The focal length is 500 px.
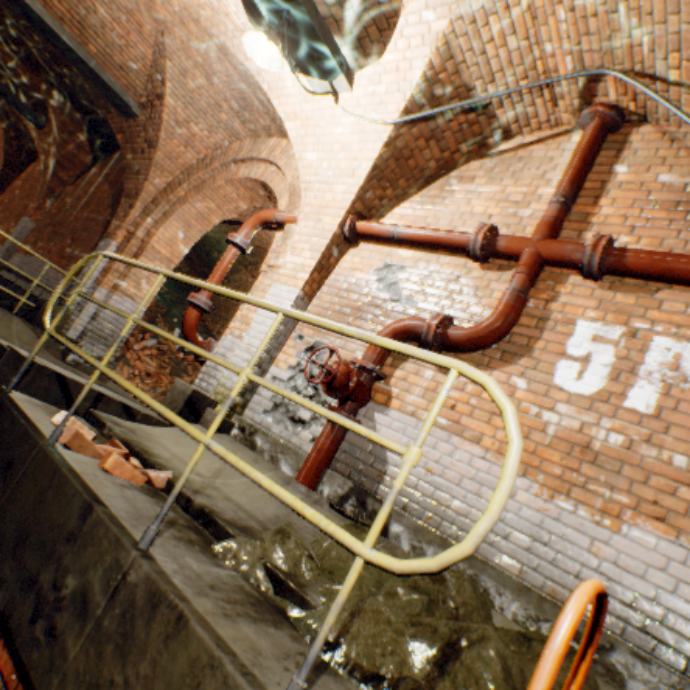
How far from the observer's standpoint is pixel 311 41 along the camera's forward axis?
16.3 feet

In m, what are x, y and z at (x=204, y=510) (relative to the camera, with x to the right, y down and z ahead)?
(-0.92, 1.07, 3.18)

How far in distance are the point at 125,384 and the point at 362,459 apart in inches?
90.5

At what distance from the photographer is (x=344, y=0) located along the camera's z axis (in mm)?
4621

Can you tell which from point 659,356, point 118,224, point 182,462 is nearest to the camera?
point 659,356

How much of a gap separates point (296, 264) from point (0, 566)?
4.09m

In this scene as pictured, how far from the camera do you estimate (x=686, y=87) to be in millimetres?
4132

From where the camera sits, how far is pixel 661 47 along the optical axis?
398 centimetres

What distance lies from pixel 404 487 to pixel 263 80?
17.0ft

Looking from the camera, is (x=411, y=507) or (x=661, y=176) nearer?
(x=411, y=507)

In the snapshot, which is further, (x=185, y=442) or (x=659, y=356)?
(x=185, y=442)

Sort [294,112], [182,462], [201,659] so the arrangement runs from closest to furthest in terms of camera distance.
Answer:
[201,659] < [182,462] < [294,112]

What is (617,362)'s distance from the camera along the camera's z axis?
3837 millimetres

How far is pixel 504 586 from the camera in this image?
3422 millimetres

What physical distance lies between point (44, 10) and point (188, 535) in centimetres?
826

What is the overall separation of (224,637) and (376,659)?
2.55 feet

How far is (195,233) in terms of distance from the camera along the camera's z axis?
8993 millimetres

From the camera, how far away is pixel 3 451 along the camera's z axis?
311 centimetres

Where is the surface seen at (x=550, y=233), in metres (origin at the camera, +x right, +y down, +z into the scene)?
(1.77, -0.97, 4.43)

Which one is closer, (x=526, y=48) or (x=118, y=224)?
(x=526, y=48)

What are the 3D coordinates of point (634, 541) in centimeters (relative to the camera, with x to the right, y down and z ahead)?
(181, 124, 329)

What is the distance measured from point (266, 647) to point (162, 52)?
7.90 meters

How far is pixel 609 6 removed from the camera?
392cm
